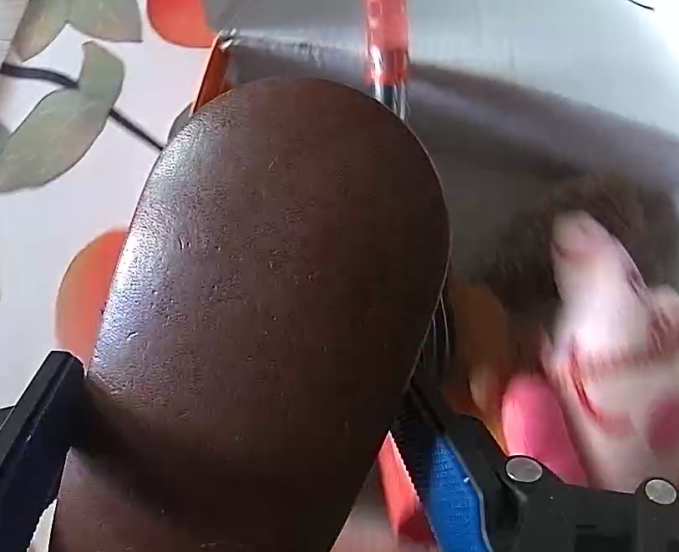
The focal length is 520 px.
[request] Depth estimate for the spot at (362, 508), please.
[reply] roughly 25.0cm
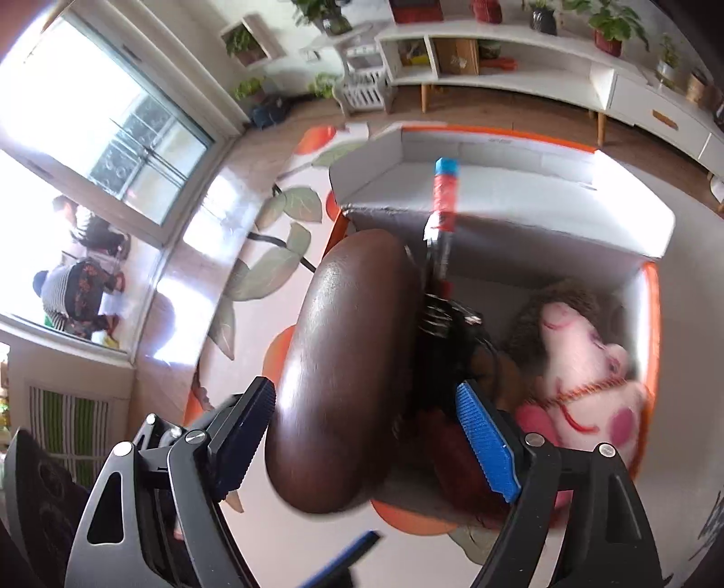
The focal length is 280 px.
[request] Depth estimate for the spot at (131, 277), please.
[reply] roughly 143.7cm
